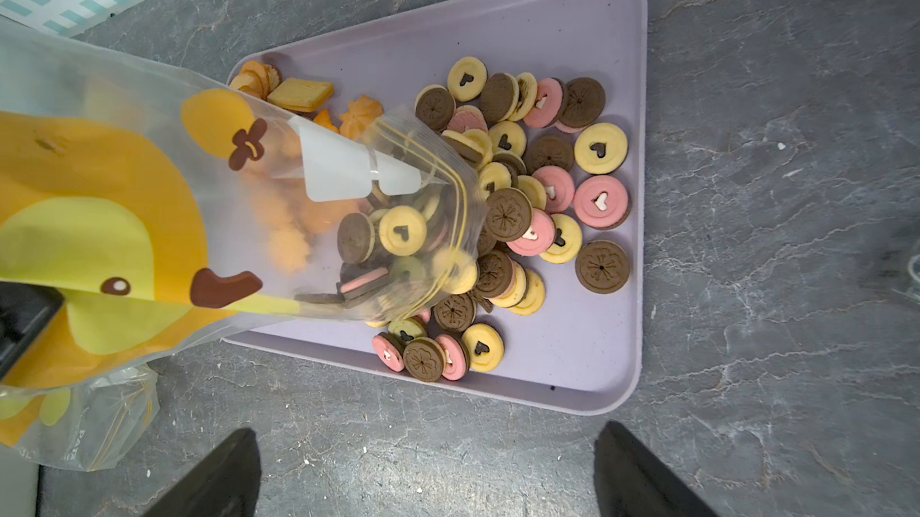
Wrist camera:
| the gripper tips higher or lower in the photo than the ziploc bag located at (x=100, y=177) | lower |
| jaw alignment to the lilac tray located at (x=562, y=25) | right: 9.7cm, then up: 9.8cm |
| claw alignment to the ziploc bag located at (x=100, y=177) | left: 11.1cm, then up: 5.0cm |
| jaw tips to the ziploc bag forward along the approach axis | 6.1cm |
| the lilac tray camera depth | 26.4cm |
